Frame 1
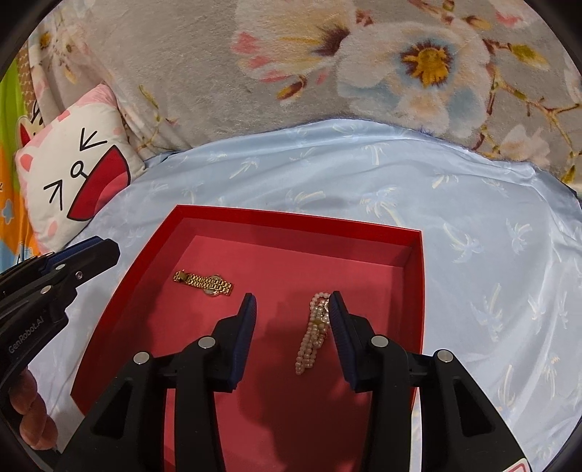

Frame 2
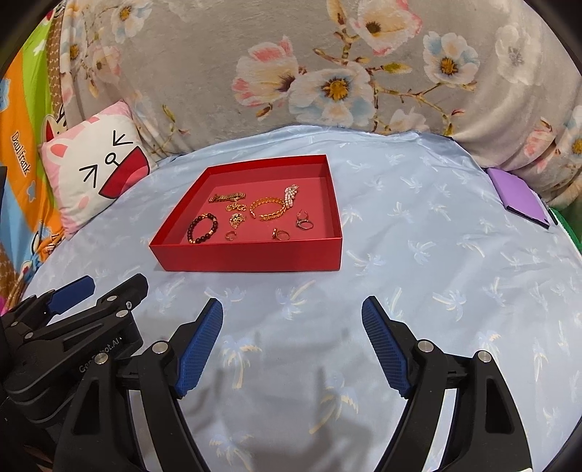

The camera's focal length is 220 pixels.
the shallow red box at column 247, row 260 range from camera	25.5 cm
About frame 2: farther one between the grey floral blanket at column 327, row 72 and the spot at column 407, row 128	the spot at column 407, row 128
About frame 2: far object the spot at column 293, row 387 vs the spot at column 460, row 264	the spot at column 460, row 264
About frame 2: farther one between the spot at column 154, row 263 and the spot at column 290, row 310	the spot at column 154, row 263
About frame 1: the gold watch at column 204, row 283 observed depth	20.8 cm
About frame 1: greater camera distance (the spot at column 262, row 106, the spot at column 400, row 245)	the spot at column 262, row 106
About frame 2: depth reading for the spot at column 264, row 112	53.1 cm
